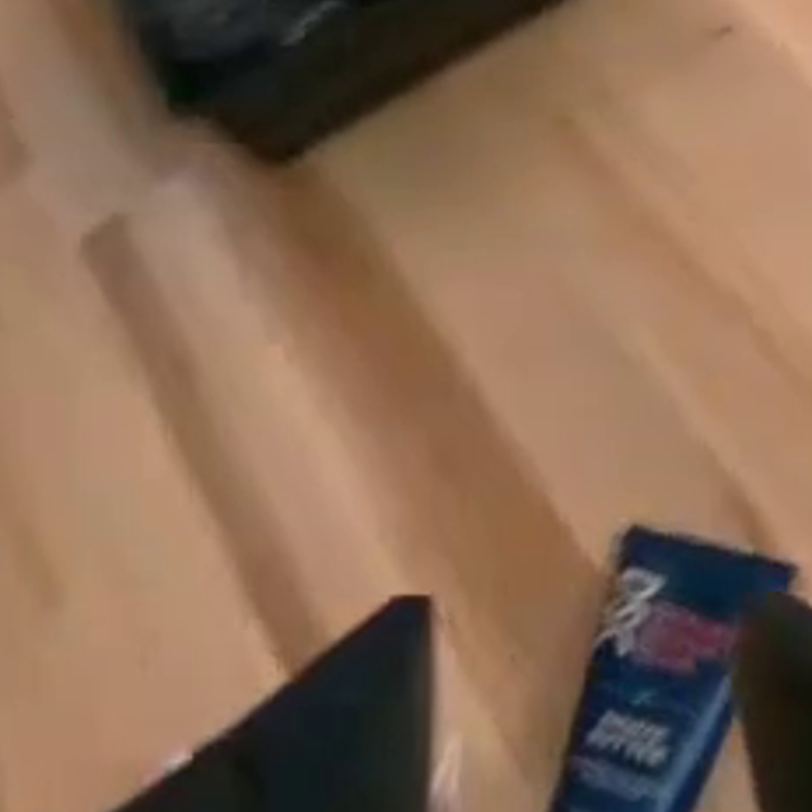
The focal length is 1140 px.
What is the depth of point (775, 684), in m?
0.09
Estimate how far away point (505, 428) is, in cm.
32.5
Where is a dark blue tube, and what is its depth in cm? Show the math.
Pixel: (645, 743)
Edges: (574, 709), (712, 767)
Apparent span = √((712 − 574)² + (767 − 709)²) = 150 px
True span ≈ 3.5 cm
Depth = focal length × true span ÷ apparent span = 1140 × 3.5 ÷ 150 = 26.6 cm
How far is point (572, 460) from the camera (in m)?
0.32
